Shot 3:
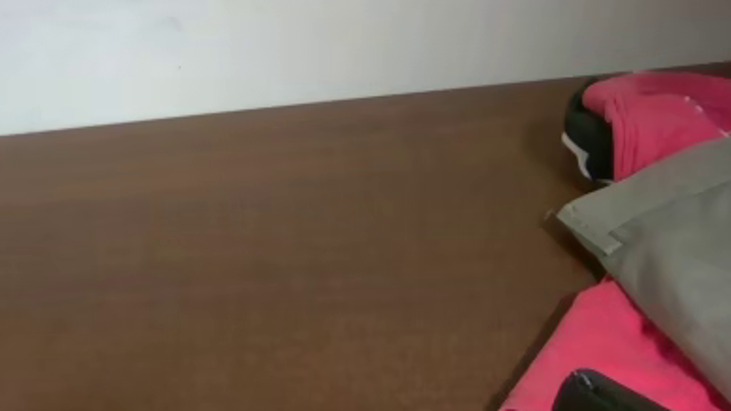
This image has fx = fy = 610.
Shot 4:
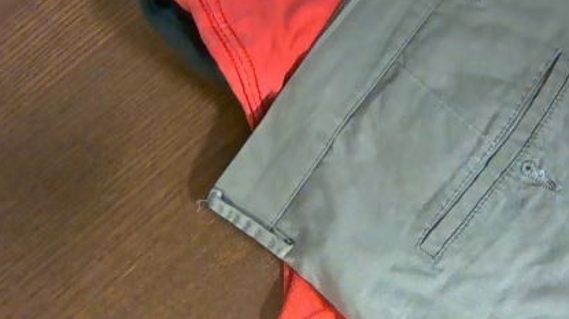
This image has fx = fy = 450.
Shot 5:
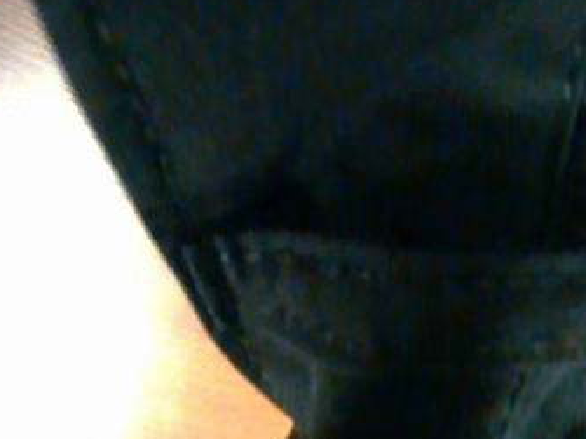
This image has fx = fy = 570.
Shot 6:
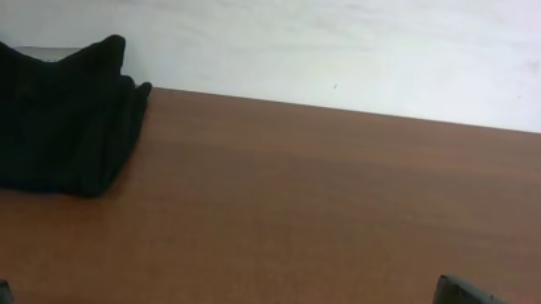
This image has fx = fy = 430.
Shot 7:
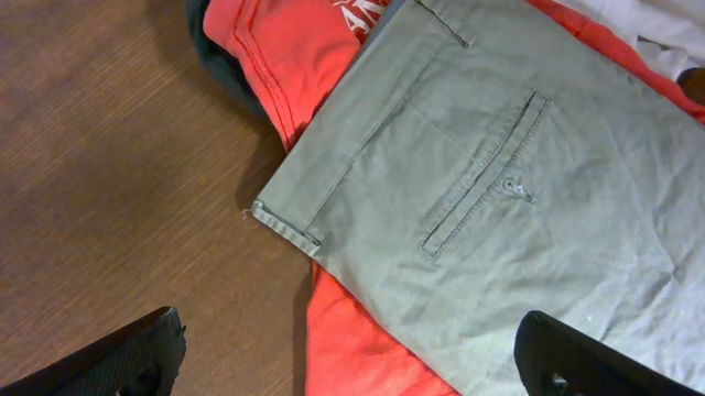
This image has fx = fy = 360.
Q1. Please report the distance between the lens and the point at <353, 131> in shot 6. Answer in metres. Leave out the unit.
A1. 0.589

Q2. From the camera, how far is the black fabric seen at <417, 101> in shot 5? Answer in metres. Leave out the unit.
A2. 0.138

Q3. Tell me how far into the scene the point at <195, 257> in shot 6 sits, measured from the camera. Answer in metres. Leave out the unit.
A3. 0.344

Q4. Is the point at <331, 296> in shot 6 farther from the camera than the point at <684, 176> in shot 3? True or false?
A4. false

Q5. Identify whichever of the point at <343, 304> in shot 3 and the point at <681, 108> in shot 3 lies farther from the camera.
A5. point at <681, 108> in shot 3

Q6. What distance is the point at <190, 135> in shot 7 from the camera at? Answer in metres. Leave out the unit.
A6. 0.252

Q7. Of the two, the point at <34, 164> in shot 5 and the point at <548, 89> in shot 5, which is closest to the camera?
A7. point at <548, 89> in shot 5

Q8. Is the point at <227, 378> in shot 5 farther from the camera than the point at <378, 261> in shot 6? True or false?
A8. false

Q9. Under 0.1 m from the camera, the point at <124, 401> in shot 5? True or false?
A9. false

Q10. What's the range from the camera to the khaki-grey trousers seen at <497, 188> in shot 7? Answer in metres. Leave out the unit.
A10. 0.238

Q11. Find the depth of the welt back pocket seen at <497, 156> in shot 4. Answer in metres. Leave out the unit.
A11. 0.228

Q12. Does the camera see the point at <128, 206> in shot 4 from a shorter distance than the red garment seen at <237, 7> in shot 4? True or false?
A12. false

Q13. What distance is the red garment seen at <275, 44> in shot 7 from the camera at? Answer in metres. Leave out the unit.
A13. 0.208

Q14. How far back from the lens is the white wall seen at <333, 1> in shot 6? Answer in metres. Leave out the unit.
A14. 0.565

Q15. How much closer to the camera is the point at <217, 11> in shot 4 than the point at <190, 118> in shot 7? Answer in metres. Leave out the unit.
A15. 0.042

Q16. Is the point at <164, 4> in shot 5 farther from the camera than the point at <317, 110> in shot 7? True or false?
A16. false

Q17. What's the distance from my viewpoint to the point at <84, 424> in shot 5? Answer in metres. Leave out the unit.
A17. 0.276

